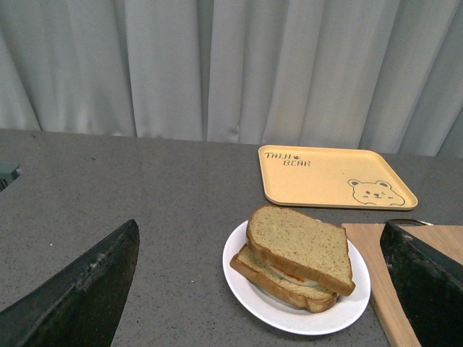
> Give the along-axis distance from the fingertip plane to the plate located at x=277, y=314.
0.134 metres.
> Based on the wrist camera, what up or down move of the end effector aligns it with the plate located at x=277, y=314?
0.238 metres down.
> Gripper needs to go left or right to reach the plate located at x=277, y=314?
Right.
